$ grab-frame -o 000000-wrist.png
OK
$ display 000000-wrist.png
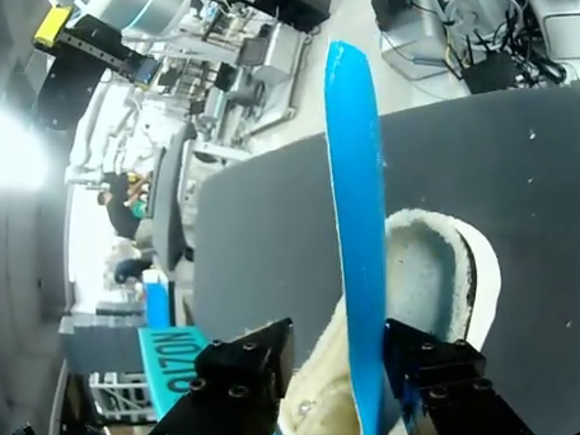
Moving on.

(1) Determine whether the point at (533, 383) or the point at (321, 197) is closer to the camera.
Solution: point at (533, 383)
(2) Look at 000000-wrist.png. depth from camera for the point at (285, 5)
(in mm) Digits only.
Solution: 1511
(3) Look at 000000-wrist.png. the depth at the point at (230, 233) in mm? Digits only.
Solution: 454
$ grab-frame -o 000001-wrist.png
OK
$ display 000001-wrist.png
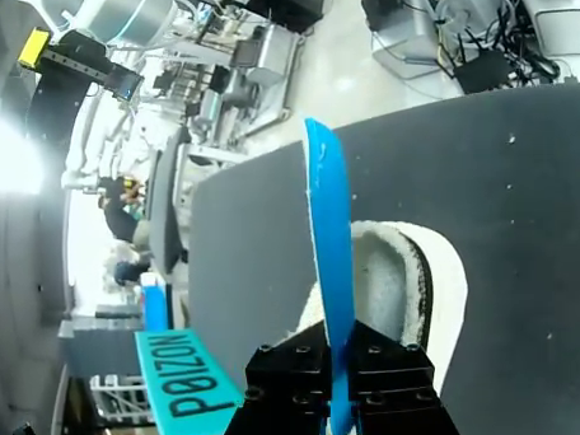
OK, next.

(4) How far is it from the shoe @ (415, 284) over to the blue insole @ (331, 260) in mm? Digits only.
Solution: 44
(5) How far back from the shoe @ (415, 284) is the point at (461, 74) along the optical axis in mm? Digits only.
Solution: 565
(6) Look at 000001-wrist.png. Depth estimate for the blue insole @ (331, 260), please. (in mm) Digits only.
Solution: 90
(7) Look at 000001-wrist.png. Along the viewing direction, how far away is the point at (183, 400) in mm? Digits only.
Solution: 325
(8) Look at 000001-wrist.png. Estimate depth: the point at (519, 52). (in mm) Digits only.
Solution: 487
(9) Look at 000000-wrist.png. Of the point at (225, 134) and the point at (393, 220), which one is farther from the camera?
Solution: point at (225, 134)
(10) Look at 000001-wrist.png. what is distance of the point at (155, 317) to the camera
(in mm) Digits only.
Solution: 1268
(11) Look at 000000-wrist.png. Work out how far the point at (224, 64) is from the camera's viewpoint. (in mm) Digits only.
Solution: 2055
